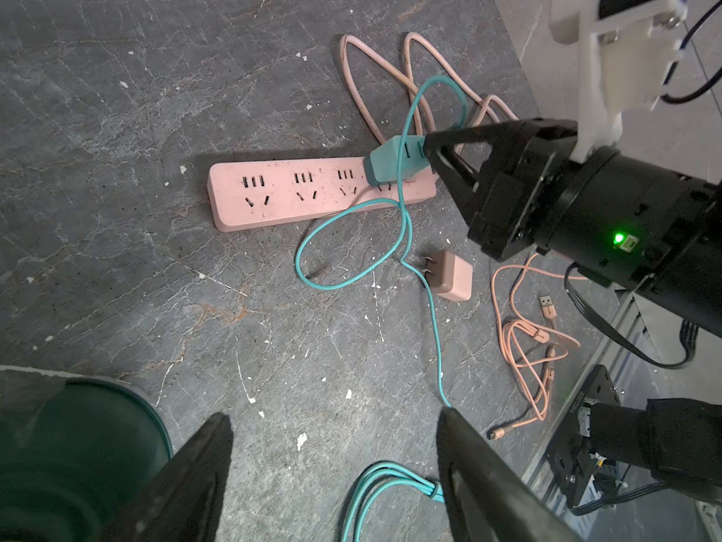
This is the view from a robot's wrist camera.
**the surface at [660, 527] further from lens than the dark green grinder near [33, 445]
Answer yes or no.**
yes

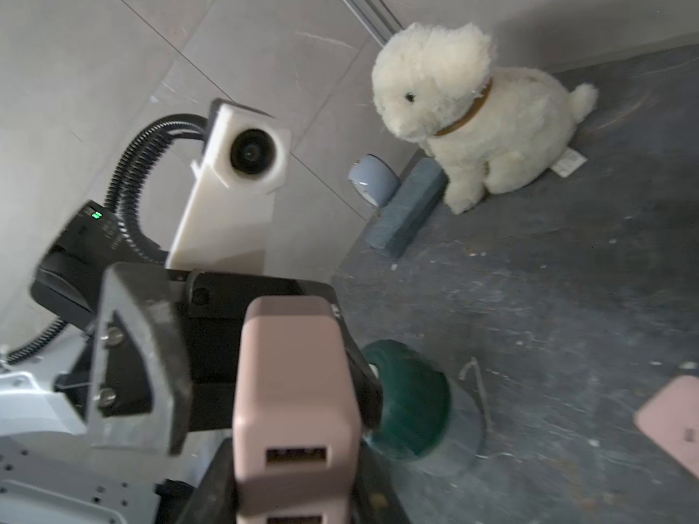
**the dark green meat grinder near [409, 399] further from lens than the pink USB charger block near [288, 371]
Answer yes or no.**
yes

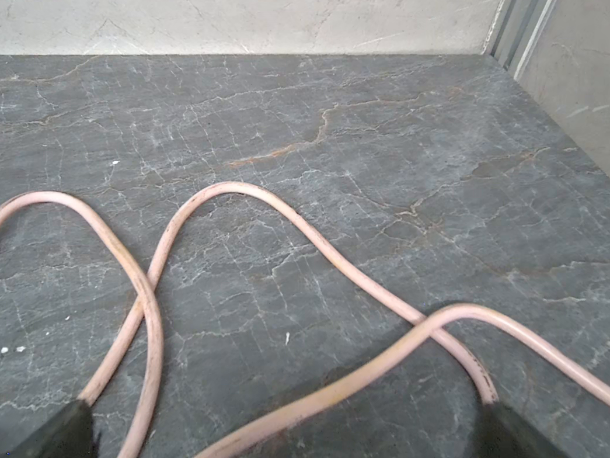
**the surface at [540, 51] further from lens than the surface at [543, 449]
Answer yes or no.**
yes

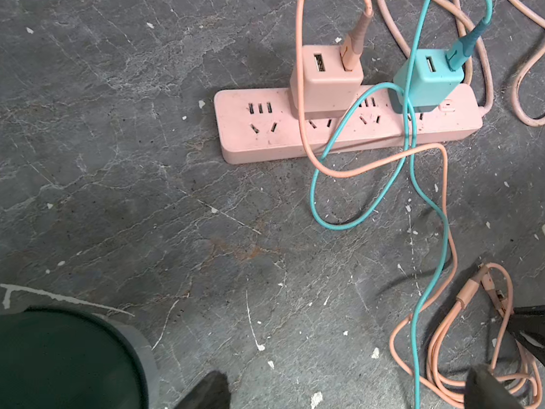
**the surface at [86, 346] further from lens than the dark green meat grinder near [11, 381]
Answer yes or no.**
yes

